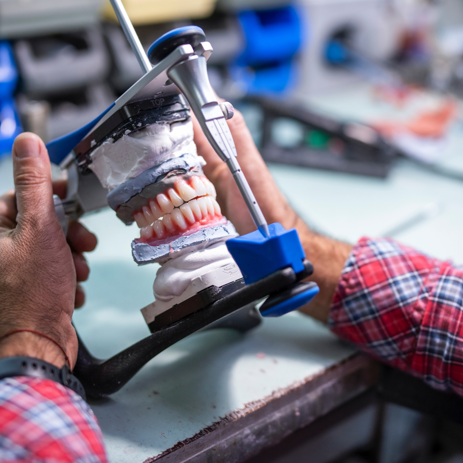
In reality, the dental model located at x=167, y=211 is 5.8 cm wide.
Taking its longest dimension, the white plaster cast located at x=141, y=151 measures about 6.8 cm.
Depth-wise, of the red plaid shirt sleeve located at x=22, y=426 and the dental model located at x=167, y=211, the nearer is the red plaid shirt sleeve.
